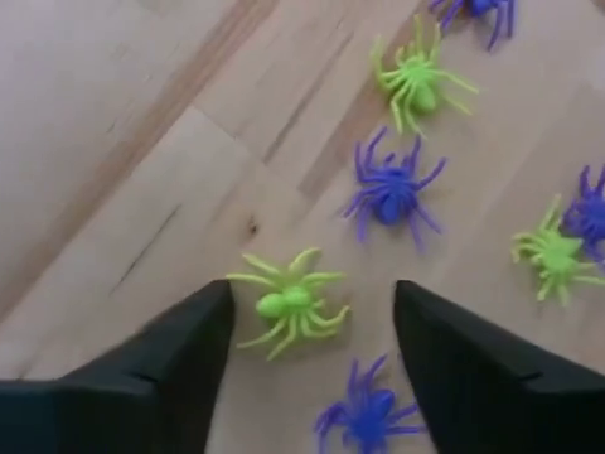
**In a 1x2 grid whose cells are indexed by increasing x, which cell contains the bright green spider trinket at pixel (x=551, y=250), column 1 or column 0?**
column 1

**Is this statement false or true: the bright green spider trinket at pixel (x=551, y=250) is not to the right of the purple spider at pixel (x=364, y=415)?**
false

